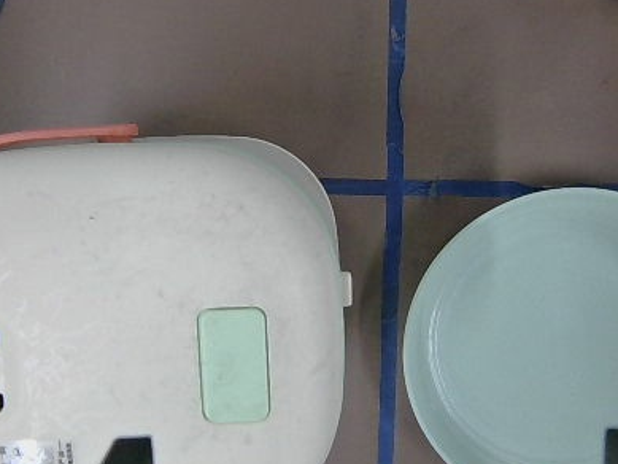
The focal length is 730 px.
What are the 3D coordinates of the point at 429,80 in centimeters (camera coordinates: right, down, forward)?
(7.3, -9.2, 43.8)

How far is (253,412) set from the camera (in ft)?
0.959

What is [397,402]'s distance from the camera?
47.7cm

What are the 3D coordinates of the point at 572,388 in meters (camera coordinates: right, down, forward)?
(0.163, 0.097, 0.459)

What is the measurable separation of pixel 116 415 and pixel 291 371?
2.70 inches

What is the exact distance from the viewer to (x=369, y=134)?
0.446 metres

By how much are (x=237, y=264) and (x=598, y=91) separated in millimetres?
268

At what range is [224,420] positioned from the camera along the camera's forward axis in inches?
11.46

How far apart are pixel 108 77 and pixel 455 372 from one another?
0.281 m

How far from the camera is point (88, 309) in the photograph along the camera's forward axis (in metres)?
0.283

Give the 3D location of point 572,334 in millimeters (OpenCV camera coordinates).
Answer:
(162, 63, 453)

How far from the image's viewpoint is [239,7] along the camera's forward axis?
43.8 centimetres

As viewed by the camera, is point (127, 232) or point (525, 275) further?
point (525, 275)

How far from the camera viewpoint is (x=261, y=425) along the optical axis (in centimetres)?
29.5

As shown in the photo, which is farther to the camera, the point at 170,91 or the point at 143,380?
the point at 170,91

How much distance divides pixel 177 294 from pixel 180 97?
20.1 cm

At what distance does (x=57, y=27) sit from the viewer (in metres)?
0.448

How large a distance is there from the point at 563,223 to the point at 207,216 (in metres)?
0.242

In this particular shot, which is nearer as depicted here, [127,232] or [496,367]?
[127,232]

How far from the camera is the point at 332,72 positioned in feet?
1.447

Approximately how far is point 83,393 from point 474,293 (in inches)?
9.66
